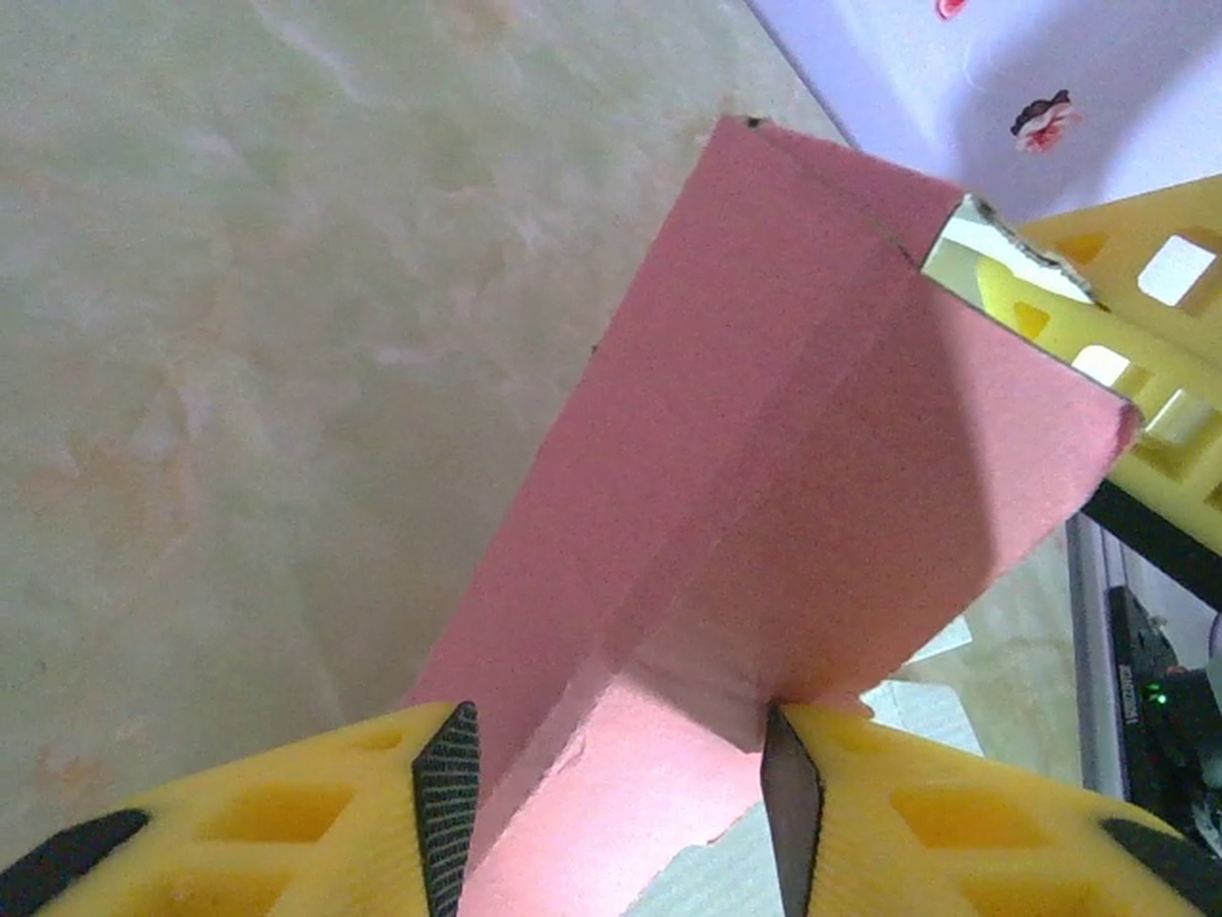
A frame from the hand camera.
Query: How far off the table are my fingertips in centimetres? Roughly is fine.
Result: The tool tip's height over the table is 7 cm.
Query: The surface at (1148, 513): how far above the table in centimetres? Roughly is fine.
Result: Measured up from the table, the surface at (1148, 513) is at 12 cm.
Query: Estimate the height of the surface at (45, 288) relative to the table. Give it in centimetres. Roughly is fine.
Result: The surface at (45, 288) is 0 cm above the table.
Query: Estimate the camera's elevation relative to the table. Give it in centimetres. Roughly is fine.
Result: The lens's height over the table is 15 cm.
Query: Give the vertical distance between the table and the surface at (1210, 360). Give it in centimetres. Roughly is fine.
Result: The surface at (1210, 360) is 14 cm above the table.
